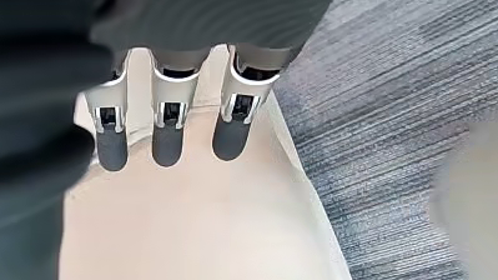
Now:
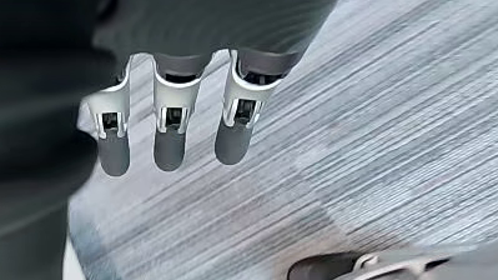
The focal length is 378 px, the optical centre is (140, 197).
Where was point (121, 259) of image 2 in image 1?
[332, 143]
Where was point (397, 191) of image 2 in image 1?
out of view
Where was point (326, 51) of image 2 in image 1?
out of view
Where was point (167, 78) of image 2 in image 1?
on the gripper
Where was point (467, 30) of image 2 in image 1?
out of view
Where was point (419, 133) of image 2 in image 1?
out of view
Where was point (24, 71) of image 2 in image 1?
on the gripper
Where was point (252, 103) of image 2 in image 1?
on the gripper
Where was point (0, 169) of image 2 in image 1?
on the gripper
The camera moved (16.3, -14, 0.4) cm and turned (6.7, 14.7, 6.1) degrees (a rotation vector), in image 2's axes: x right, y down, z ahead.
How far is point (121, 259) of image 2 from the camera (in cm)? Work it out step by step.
In image 1: (332, 143)
Lens distortion: small
Corrected for the turn = (332, 143) rotated by (-6.7, -14.7, -6.1) degrees = (217, 177)
Disparity in x = 217 - 121 = 96 px
Pixels from centre = 217 - 140 = 77 px
Depth = (focal length * move right - pixels from centre * move ahead) / disparity = (378 * 16.3 - 77 * 0.4) / 96 = (6161.4 - 30.8) / 96 = 6130.6 / 96 = 63.9 cm
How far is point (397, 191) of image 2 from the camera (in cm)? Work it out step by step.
In image 1: out of view, so can't triangulate
Depth ≈ 53.8 cm
